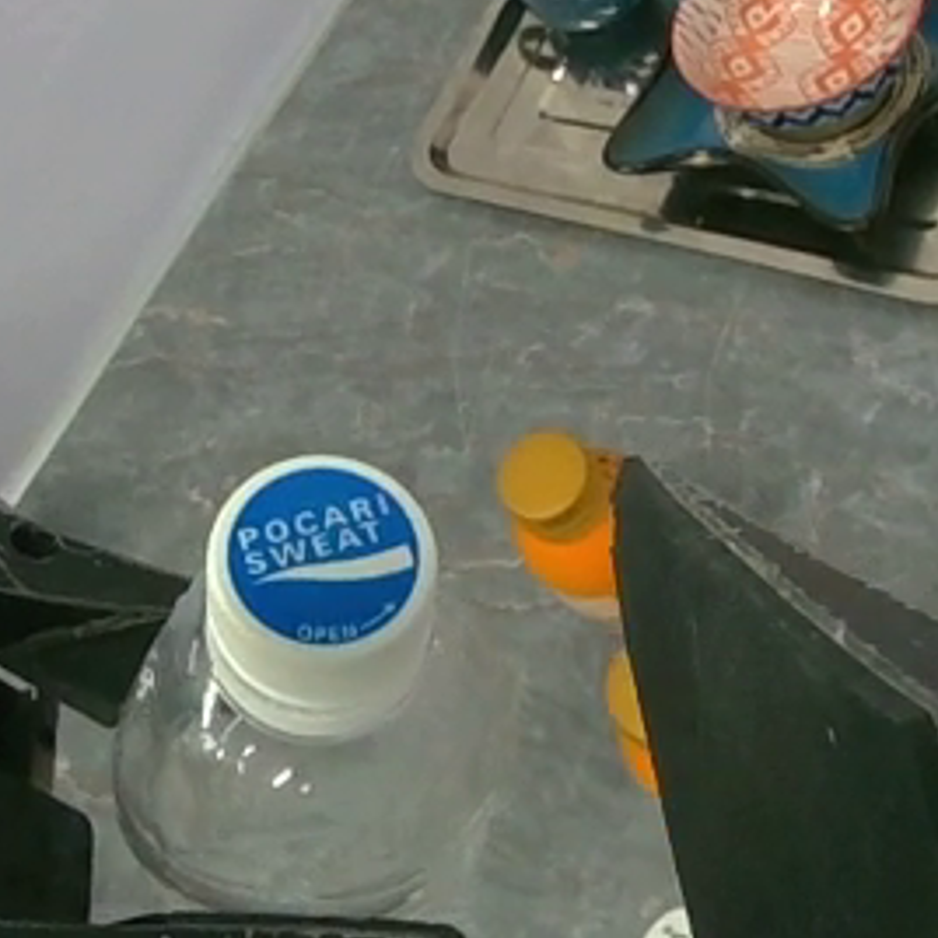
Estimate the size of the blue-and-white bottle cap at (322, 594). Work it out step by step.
True size ≈ 3.8 cm
Opposite edges: (322, 456), (322, 736)
Size in pixels = 736 - 456 = 280 px
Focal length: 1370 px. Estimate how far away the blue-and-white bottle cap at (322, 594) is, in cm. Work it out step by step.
Depth = focal length * true size / size in pixels = 1370 * 3.8 / 280 = 18.6 cm
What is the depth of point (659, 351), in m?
0.68
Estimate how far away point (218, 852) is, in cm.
21.2
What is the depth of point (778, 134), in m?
0.66
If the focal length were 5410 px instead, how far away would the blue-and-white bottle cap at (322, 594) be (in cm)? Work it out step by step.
Depth = focal length * true size / size in pixels = 5410 * 3.8 / 280 = 73.4 cm
